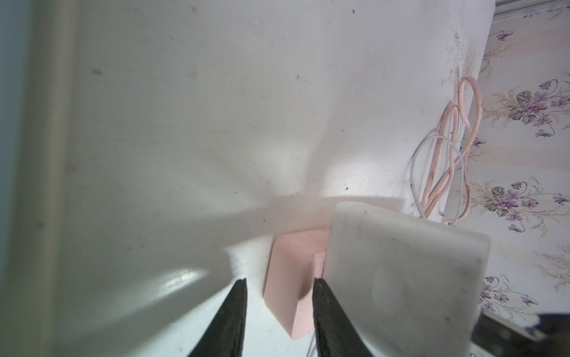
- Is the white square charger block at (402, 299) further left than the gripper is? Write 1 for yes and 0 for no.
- 0
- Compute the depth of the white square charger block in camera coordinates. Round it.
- about 7 centimetres
